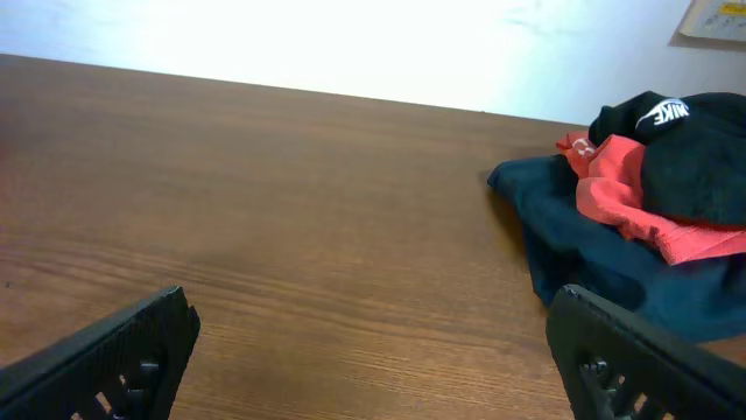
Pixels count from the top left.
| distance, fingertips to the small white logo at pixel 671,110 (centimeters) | 35.4 |
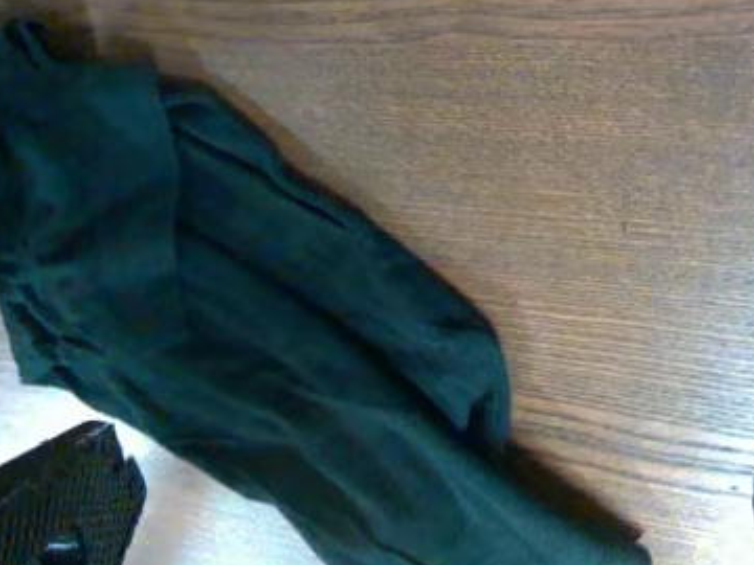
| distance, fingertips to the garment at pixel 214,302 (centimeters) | 22.3 |
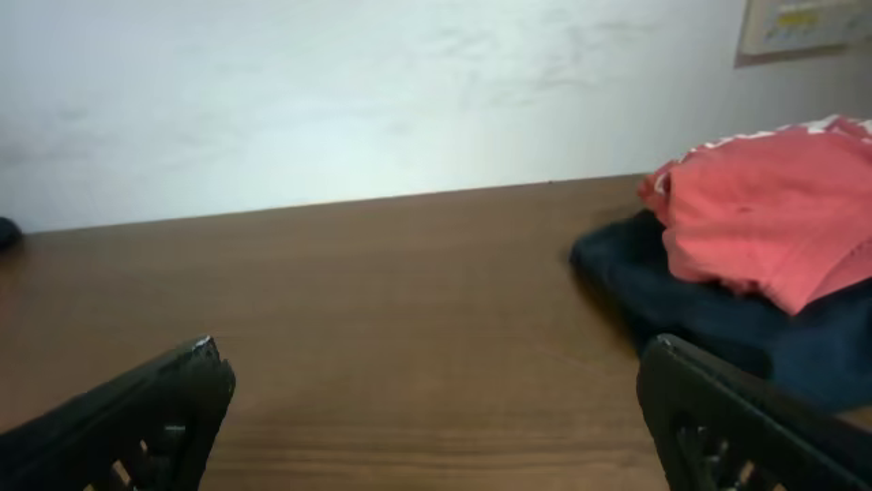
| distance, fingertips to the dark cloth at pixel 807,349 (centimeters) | 25.9 |
